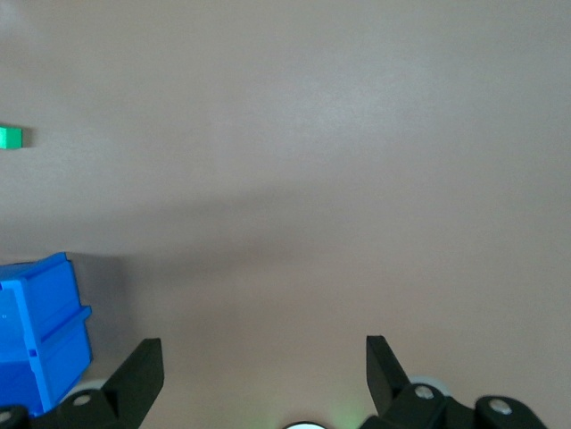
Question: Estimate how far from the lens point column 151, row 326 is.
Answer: 70.3 cm

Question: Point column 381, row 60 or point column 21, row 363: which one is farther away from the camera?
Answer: Point column 21, row 363

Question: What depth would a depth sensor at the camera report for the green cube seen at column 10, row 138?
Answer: 59.7 cm

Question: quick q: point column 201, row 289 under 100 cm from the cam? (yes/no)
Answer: Yes

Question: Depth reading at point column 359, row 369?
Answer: 71.4 cm

